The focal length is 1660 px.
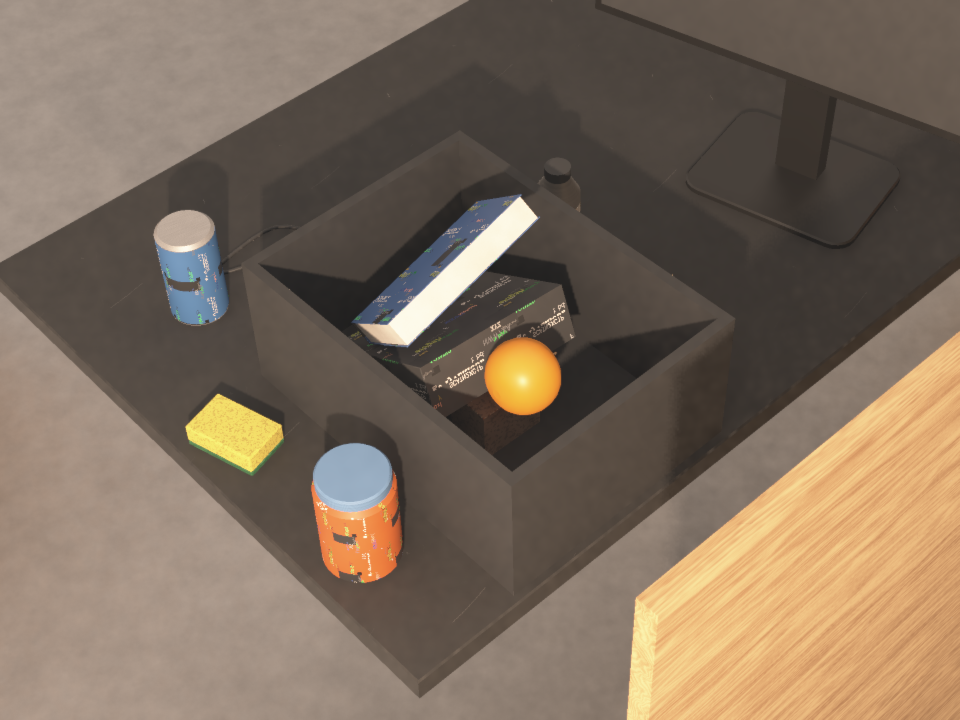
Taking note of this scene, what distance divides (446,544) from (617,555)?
3.572 ft

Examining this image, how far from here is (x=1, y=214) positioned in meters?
3.30

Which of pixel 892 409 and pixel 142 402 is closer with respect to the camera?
pixel 892 409

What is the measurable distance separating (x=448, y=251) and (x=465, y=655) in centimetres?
39.2

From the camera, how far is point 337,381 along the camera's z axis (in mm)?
1660

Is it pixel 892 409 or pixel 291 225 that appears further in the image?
pixel 291 225

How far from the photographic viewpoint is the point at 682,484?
1.72 m

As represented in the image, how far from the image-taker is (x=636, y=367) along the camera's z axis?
1.78 meters

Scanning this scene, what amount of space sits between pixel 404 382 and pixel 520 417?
0.15 metres

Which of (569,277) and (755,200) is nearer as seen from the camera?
(569,277)

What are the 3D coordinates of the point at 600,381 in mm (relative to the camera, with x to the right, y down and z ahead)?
(130, 23, 1789)

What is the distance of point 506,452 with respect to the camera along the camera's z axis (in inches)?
67.95

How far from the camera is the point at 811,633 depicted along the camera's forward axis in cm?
132.9

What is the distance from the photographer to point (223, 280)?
185.0 centimetres

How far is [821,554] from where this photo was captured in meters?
1.24

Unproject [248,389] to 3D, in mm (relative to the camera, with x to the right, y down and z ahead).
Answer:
(-251, 32, 1799)

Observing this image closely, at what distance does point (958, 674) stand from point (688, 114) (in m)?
0.76
